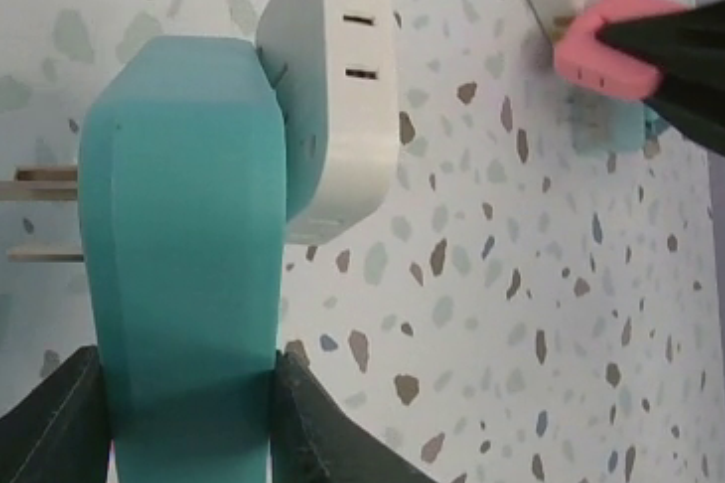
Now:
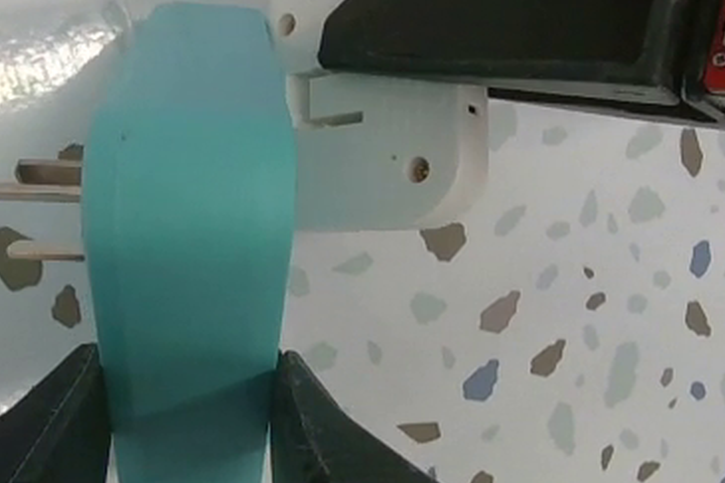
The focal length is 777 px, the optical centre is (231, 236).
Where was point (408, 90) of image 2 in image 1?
moved
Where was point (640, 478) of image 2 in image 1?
out of view
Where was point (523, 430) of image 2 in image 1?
out of view
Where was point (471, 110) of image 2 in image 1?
moved
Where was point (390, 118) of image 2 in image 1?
moved
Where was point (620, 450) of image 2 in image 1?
out of view
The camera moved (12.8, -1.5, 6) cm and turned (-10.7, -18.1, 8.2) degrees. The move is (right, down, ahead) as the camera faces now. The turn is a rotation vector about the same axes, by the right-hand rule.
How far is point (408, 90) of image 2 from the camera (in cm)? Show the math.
In image 1: it moved, so can't triangulate
Depth ≈ 17.3 cm
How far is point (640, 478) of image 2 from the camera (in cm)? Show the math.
In image 1: out of view, so can't triangulate
Depth ≈ 32.0 cm
